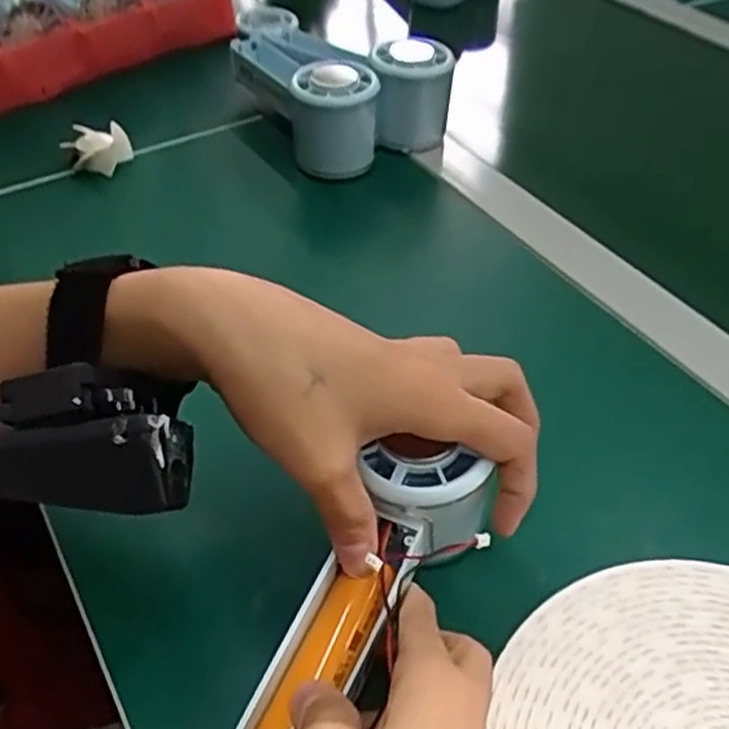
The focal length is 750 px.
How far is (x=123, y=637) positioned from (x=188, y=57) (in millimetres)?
460

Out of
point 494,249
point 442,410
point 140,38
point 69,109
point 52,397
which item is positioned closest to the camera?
point 52,397

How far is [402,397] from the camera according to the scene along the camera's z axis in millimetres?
246

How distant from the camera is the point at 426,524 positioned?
0.886 ft

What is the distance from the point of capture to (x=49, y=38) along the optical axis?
23.12 inches

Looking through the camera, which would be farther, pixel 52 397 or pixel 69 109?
pixel 69 109

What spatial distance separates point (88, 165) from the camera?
0.508m

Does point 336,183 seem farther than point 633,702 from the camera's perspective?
Yes

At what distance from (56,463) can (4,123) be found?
15.55 inches

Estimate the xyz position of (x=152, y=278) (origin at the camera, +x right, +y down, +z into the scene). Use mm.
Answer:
(-67, -27, 238)

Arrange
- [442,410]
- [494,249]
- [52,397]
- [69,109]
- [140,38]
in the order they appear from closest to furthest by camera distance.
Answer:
1. [52,397]
2. [442,410]
3. [494,249]
4. [69,109]
5. [140,38]

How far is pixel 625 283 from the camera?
1.488ft

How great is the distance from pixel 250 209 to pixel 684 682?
37.8 centimetres

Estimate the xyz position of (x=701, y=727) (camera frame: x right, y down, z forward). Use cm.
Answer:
(10.9, 11.7, 24.4)

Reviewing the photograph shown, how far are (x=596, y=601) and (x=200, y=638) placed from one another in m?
0.147

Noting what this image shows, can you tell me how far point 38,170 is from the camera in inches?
19.99

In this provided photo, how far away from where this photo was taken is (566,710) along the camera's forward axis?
24.8 cm

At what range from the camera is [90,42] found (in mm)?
586

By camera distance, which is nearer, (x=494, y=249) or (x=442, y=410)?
(x=442, y=410)

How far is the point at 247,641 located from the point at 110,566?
0.072m

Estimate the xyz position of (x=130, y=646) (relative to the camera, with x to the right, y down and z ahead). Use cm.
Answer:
(-8.8, 10.6, 28.2)

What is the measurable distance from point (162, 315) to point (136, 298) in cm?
1.2

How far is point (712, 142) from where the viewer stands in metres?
0.662
